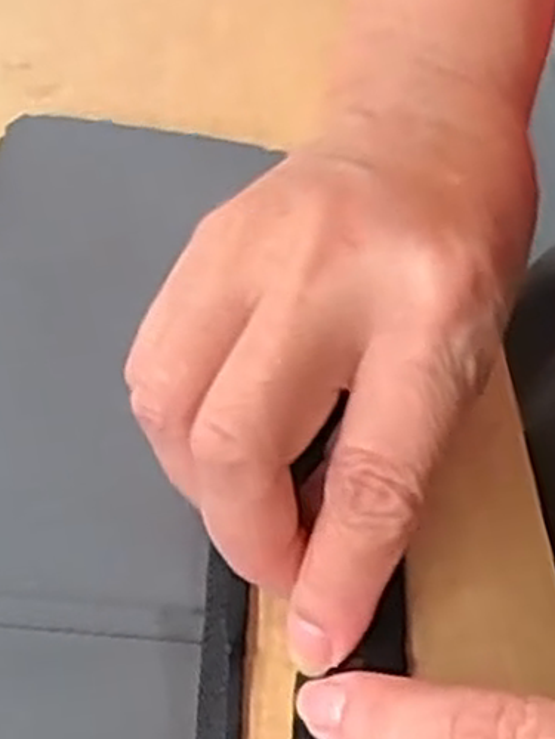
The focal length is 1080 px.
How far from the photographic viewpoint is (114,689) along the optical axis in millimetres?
241

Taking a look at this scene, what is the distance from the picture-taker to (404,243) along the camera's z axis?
218 mm

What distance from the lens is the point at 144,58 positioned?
328 millimetres

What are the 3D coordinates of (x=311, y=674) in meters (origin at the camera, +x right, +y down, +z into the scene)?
(0.007, 0.069, 0.248)

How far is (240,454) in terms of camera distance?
0.710ft

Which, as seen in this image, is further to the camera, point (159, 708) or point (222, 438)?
point (159, 708)

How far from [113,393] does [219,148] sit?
80 millimetres

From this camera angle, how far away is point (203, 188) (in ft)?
0.98

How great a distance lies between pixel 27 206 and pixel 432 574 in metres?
0.14

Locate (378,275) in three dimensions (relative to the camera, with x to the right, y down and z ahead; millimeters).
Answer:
(20, -19, 218)

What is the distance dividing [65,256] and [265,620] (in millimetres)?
111

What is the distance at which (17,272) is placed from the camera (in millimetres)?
287

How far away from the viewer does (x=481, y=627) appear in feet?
0.86

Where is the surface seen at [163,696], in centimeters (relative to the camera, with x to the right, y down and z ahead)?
(-2.6, 7.3, 24.2)

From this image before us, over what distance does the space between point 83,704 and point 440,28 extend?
0.18m

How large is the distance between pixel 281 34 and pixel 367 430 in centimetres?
16.4

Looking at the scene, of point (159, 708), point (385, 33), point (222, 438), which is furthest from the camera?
point (385, 33)

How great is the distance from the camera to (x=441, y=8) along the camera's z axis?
0.27 m

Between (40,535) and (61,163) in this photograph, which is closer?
(40,535)

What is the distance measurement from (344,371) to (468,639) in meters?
0.07

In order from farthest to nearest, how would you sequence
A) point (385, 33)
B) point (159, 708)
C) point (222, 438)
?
point (385, 33), point (159, 708), point (222, 438)

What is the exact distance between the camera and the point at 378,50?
0.28 metres

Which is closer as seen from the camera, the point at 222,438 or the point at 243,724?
the point at 222,438
